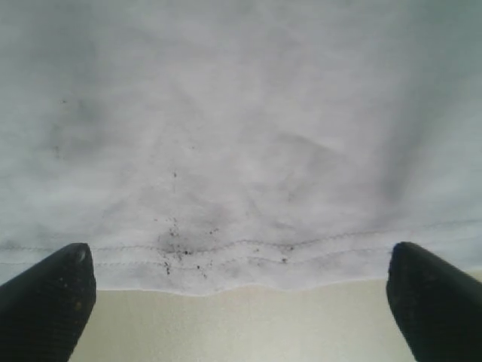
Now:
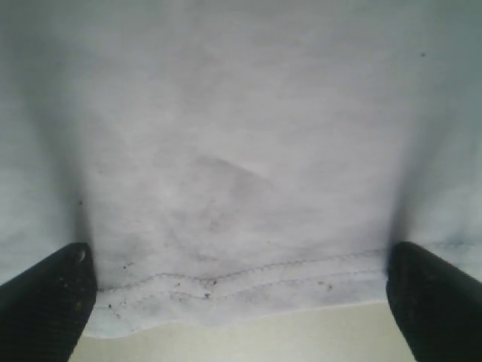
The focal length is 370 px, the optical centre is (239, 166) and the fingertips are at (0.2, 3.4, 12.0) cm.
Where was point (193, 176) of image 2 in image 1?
[273, 152]
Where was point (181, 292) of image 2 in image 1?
[260, 258]
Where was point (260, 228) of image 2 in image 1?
[333, 200]
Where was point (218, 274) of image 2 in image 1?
[295, 241]
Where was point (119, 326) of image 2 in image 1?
[205, 286]
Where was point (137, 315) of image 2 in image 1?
[221, 276]
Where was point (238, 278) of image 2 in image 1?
[312, 246]
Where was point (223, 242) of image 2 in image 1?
[299, 212]
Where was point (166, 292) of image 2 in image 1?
[245, 257]
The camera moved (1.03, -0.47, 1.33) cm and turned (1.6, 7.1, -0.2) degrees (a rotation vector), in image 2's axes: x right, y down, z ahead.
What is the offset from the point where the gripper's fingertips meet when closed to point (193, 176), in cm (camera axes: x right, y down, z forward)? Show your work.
Same point in image 1: (273, 152)
Lens distortion: small
With the camera's turn undone = (273, 152) rotated by (-1.6, -7.1, 0.2) degrees = (227, 162)
Parallax in x = 227 - 193 = 34 px
Pixels from centre = 227 - 239 = -12 px
Depth = (focal length * move right - pixels from centre * move ahead) / parallax = (370 * 1.03 - (-12) * 1.33) / 34 = (381.1 - (-15.96)) / 34 = 397.06 / 34 = 11.7 cm
Right of the camera = (x - centre x) * depth / focal length = (193 - 239) * 11.7 / 370 = -1.5 cm
Down from the camera = (y - centre y) * depth / focal length = (176 - 166) * 11.7 / 370 = 0.3 cm
Offset = (right, down, depth) - fingertips = (-1.5, 0.3, 11.7) - (0.2, 3.4, 12.0) = (-1.7, -3.1, -0.3) cm
Is that point where the fingertips would close? no
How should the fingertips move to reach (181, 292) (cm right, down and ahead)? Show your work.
Same point in image 1: (260, 258)
Lens distortion: small
With the camera's turn undone = (260, 258) rotated by (-1.6, -7.1, 0.2) degrees = (214, 269)
Parallax in x = 214 - 181 = 33 px
Pixels from centre = 214 - 239 = -25 px
Depth = (focal length * move right - pixels from centre * move ahead) / parallax = (370 * 1.03 - (-25) * 1.33) / 33 = (381.1 - (-33.25)) / 33 = 414.35 / 33 = 12.6 cm
Right of the camera = (x - centre x) * depth / focal length = (181 - 239) * 12.6 / 370 = -2.0 cm
Down from the camera = (y - centre y) * depth / focal length = (292 - 166) * 12.6 / 370 = 4.3 cm
Offset = (right, down, depth) - fingertips = (-2.0, 4.3, 12.6) - (0.2, 3.4, 12.0) = (-2.2, 0.9, 0.6) cm
Is that point where the fingertips would close? maybe
